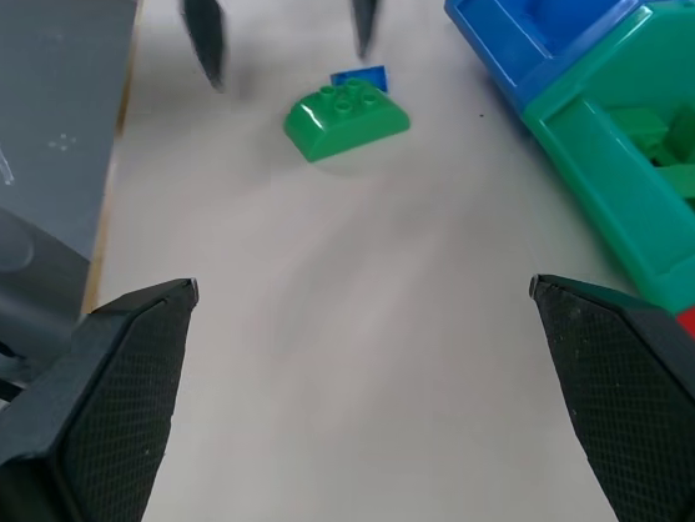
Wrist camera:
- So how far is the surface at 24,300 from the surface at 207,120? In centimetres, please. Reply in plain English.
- Around 20.7 cm.
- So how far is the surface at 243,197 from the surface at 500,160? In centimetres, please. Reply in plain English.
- Around 13.5 cm.
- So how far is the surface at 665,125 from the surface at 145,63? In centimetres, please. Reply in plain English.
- Around 29.6 cm.
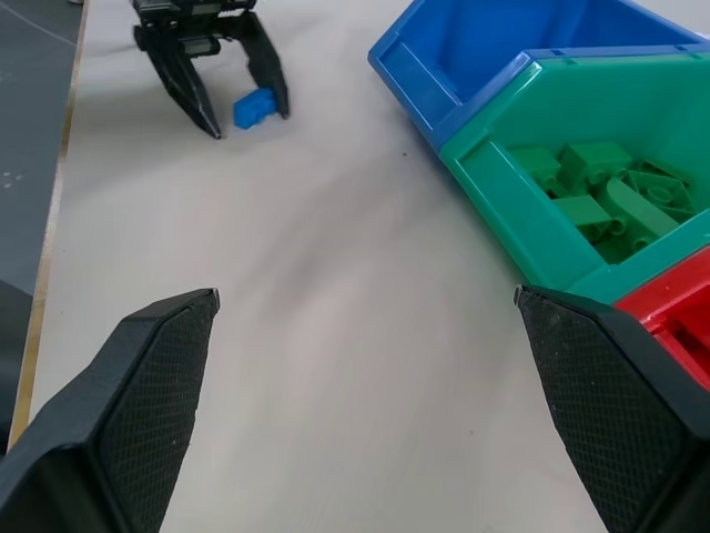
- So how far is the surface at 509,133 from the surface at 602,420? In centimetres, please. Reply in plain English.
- Around 19.4 cm.
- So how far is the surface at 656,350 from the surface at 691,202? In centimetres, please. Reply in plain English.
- Around 25.5 cm.
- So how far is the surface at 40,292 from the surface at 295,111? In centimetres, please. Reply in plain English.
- Around 19.4 cm.
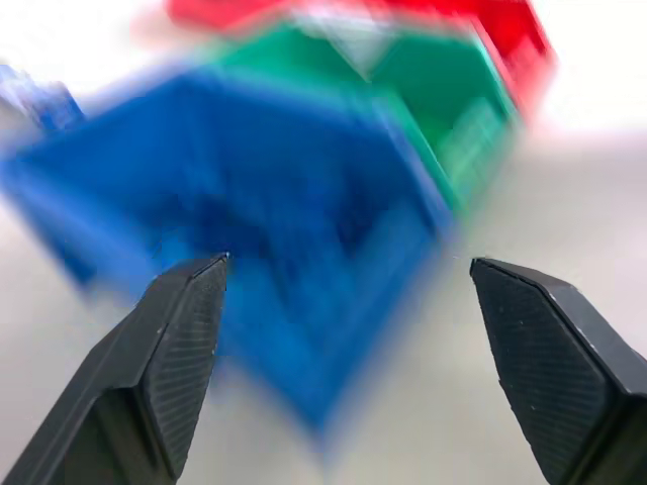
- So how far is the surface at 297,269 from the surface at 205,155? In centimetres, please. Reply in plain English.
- Around 8.5 cm.
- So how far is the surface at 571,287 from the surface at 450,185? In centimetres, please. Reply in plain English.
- Around 12.3 cm.
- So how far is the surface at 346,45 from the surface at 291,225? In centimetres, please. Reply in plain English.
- Around 15.4 cm.
